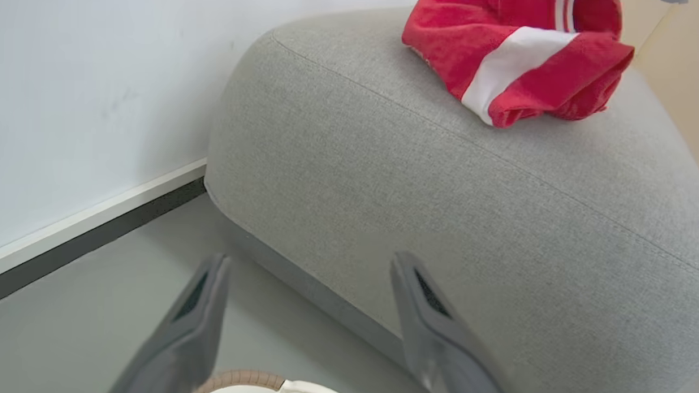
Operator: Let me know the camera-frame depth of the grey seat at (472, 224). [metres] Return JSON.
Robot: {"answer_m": 0.368}
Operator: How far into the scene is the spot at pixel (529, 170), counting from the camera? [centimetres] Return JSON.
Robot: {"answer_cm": 36.5}
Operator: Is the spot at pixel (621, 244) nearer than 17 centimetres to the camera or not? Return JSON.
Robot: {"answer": false}
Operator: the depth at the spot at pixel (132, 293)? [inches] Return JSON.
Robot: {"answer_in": 18.7}
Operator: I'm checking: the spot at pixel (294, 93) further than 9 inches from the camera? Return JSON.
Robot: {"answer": true}
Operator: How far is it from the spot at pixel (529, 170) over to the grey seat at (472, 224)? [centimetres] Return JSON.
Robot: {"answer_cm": 6.6}
